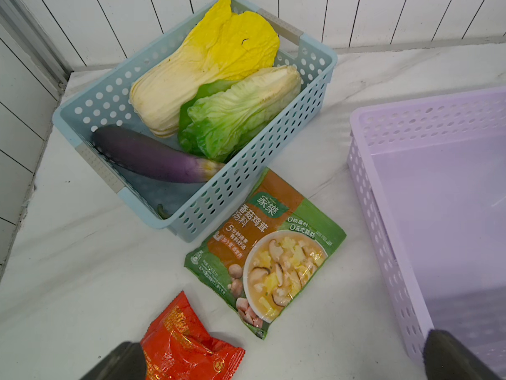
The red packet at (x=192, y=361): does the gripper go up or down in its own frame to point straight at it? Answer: down
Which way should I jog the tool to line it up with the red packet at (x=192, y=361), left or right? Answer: left
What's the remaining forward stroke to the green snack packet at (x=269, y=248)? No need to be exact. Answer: 20 cm
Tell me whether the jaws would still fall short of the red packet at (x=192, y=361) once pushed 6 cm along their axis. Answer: yep
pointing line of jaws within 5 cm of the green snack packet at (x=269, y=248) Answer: nope
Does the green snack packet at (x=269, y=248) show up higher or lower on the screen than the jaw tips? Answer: higher
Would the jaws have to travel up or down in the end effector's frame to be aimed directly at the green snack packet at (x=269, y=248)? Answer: down
